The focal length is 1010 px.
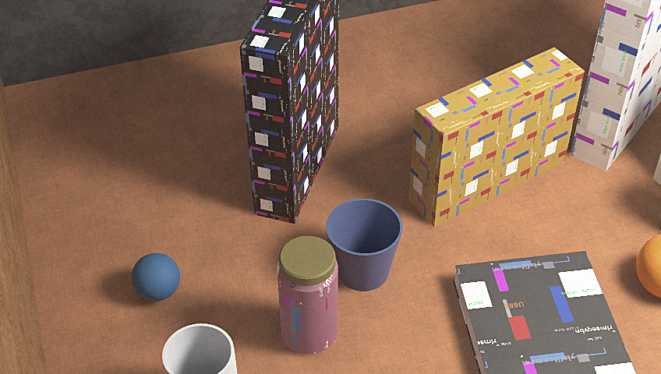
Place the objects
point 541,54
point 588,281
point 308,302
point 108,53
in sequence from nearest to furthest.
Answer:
point 308,302 → point 588,281 → point 541,54 → point 108,53

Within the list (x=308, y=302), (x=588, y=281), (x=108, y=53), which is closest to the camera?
(x=308, y=302)

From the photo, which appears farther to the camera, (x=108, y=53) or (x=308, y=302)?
(x=108, y=53)

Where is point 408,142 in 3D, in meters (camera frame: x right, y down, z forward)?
(0.108, -0.062, 1.391)

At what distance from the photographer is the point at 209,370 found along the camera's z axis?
1.12m

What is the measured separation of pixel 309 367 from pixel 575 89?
480 mm

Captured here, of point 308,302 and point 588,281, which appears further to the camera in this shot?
point 588,281

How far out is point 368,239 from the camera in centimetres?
123.6

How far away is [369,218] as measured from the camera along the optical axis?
121.7cm

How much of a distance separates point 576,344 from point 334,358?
26.9 centimetres

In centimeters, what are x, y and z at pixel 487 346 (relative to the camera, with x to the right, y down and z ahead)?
(17.3, 17.6, 111.7)

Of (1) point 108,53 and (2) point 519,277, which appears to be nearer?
(2) point 519,277

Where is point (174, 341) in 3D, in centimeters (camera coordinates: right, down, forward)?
(-16.3, 16.1, 105.6)

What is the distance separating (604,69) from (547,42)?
305 millimetres

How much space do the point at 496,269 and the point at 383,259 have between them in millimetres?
141

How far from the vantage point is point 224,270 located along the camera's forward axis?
4.046ft

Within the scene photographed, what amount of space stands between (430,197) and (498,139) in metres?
0.11

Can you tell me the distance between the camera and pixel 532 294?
45.94 inches

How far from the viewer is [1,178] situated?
1.13 m

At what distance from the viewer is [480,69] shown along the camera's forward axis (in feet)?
4.92

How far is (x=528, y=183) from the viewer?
1.33 meters

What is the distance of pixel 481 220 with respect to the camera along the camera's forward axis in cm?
128.9

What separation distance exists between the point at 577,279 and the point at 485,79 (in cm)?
26.5
